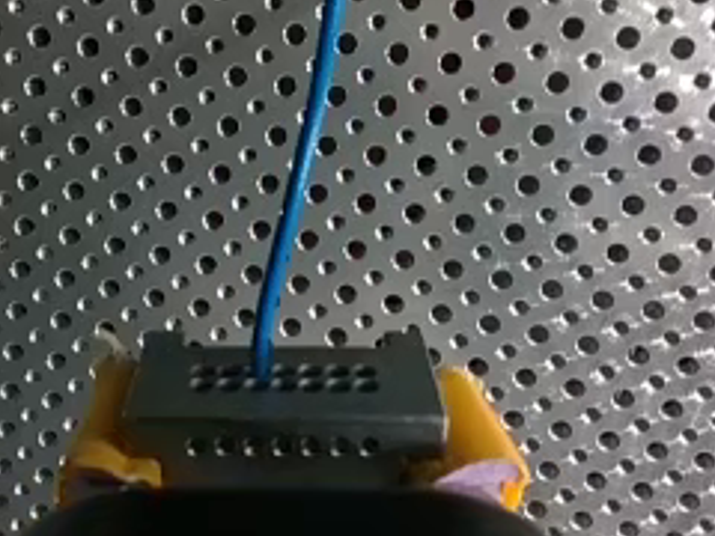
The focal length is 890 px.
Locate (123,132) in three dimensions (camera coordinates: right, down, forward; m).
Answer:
(-0.095, -0.055, 0.356)

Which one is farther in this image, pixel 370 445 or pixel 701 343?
pixel 701 343

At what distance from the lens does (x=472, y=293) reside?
376mm

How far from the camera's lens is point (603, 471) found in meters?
0.396

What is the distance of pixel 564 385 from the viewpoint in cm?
38.8

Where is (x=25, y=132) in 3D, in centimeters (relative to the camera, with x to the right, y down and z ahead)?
(-13.7, -5.6, 36.0)

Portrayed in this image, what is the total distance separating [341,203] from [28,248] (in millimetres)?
136

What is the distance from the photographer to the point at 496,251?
366mm

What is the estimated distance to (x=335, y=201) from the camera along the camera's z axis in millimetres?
362

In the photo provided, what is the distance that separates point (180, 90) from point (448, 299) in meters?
0.138

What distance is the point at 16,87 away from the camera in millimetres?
352

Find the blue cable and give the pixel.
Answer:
(302, 162)

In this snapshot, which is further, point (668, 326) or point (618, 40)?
point (668, 326)

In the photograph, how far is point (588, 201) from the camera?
0.361m

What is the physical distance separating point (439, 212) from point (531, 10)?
83 millimetres

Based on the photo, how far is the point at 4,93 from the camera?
35.3cm

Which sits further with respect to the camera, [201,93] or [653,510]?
[653,510]

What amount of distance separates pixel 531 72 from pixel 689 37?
0.056 m

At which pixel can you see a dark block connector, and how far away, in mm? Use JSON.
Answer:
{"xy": [293, 397], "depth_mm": 121}
